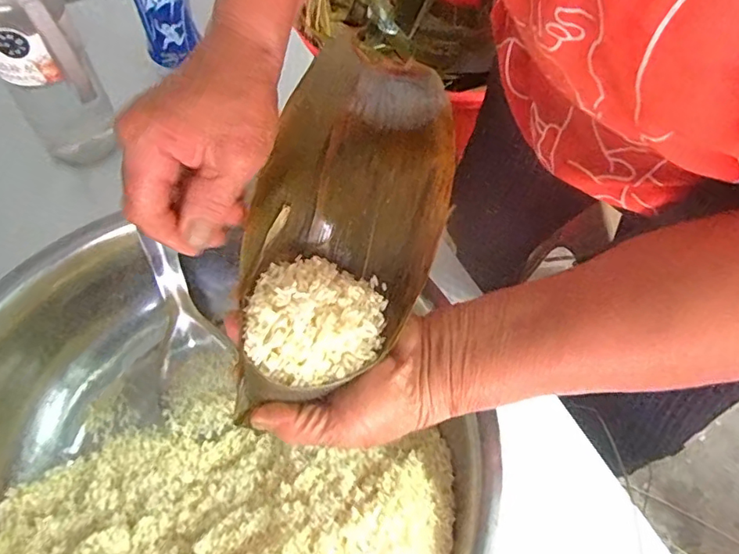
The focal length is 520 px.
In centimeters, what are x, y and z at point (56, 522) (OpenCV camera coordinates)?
(-21.3, 16.6, 37.3)

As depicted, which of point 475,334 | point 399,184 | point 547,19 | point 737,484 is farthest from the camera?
point 737,484

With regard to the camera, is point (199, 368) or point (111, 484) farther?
point (199, 368)

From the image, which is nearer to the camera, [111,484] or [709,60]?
[709,60]

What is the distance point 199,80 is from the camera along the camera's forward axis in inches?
9.57

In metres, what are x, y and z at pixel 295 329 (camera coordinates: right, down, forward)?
(-0.037, 0.026, 0.272)

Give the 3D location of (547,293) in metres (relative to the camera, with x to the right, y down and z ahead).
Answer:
(0.090, 0.008, 0.266)

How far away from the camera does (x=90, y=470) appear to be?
41.9 cm

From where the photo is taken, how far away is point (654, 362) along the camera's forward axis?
23.8 centimetres

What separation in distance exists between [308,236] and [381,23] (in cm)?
79.6

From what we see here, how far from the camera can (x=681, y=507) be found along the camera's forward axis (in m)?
0.961

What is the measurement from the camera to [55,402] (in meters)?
0.414

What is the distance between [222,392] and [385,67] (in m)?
0.740

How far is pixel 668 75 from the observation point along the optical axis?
187 millimetres

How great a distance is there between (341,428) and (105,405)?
275mm

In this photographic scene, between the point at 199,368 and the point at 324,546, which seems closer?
the point at 324,546

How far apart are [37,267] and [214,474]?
0.203m

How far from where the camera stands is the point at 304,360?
0.269 metres

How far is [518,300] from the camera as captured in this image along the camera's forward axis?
272mm

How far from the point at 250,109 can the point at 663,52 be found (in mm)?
177

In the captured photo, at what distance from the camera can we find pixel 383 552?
331mm

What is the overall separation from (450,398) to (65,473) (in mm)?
327

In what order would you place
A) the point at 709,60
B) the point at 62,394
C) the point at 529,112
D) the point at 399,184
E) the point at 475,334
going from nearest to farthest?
the point at 709,60 → the point at 475,334 → the point at 399,184 → the point at 529,112 → the point at 62,394
